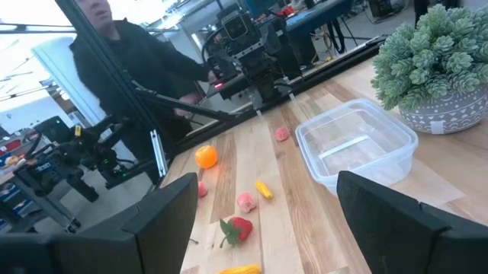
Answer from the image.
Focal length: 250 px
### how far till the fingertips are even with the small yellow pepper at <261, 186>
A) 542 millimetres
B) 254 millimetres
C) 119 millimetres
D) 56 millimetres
B

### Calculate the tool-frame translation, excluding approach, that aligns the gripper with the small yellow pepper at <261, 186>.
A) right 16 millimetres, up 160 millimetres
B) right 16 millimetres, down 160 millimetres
B

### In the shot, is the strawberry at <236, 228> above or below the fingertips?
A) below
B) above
A

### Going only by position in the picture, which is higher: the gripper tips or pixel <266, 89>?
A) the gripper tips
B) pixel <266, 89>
B

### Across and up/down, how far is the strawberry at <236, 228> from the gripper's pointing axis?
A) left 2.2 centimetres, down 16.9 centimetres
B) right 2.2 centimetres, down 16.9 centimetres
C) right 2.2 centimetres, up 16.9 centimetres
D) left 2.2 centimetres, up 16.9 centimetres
A

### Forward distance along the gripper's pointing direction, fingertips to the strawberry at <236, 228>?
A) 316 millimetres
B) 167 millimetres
B

